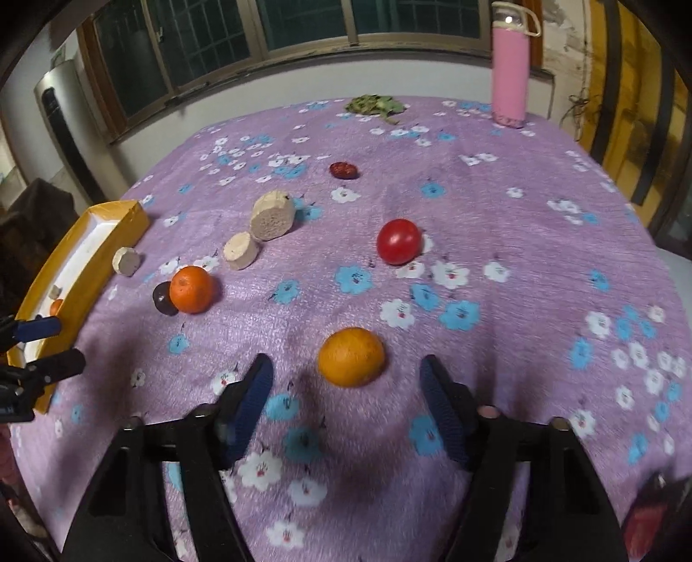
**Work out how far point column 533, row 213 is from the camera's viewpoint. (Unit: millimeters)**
approximately 192mm

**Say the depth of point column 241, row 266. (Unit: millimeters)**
approximately 194mm

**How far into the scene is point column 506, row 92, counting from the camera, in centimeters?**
approximately 28.3cm

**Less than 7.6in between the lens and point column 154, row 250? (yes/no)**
no

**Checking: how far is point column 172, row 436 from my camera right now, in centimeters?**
approximately 6.0cm

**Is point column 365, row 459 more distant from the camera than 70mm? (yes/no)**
yes

